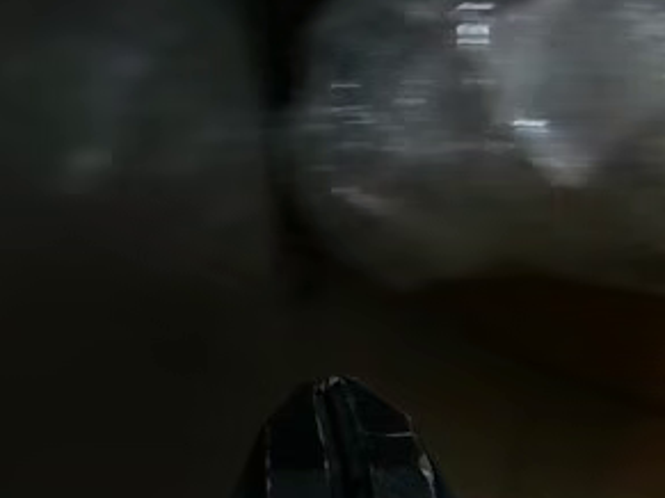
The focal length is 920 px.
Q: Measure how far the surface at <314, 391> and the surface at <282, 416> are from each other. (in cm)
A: 0.8 centimetres
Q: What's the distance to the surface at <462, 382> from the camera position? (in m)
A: 0.914 metres
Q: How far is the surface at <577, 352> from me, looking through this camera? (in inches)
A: 32.2 inches
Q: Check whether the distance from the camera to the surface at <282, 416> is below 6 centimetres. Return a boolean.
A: false
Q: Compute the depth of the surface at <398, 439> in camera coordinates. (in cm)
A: 9.0 centimetres
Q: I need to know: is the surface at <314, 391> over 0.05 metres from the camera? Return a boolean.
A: true
